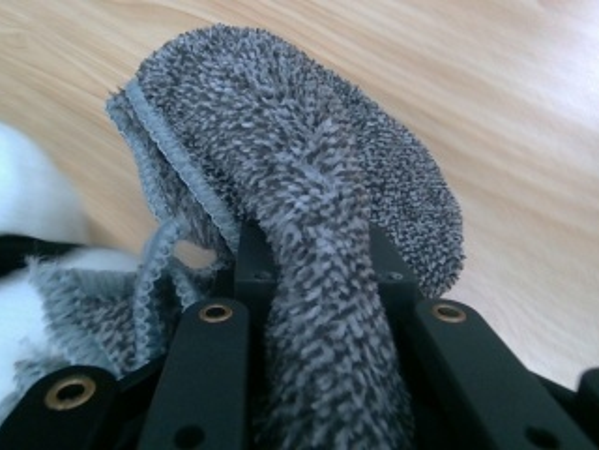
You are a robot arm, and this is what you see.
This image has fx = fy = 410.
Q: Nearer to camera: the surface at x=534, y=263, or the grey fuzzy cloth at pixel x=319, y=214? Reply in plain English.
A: Going with the grey fuzzy cloth at pixel x=319, y=214.
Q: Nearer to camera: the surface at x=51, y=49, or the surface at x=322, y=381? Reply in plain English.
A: Going with the surface at x=322, y=381.
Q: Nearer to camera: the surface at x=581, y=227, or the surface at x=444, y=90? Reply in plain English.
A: Going with the surface at x=581, y=227.
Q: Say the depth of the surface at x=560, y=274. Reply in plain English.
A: Depth: 17.2 cm.
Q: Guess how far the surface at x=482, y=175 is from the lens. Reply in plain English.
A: 18.8 cm.
